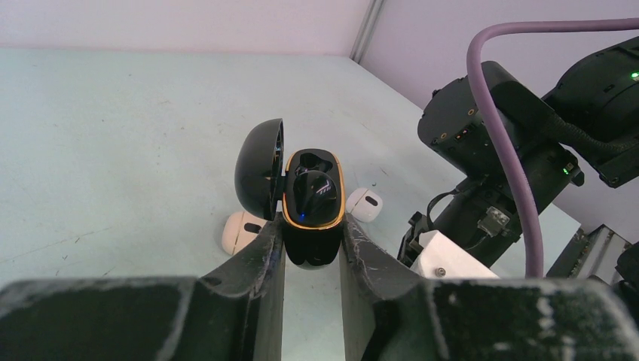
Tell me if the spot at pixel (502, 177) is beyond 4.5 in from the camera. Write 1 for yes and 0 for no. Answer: 1
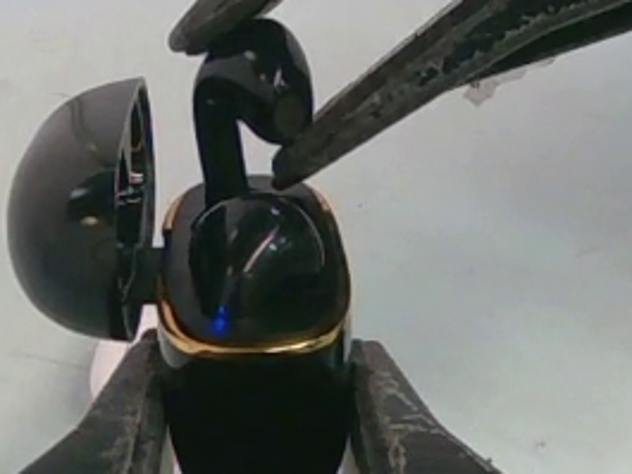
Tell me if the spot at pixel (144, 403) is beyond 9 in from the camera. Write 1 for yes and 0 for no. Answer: 0
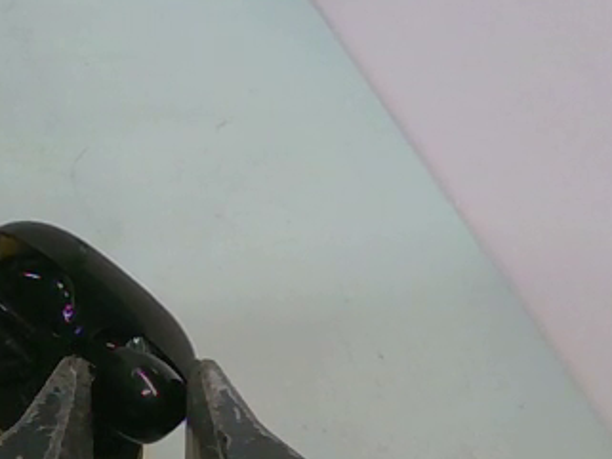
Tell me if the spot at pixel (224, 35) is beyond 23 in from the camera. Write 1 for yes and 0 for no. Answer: 1
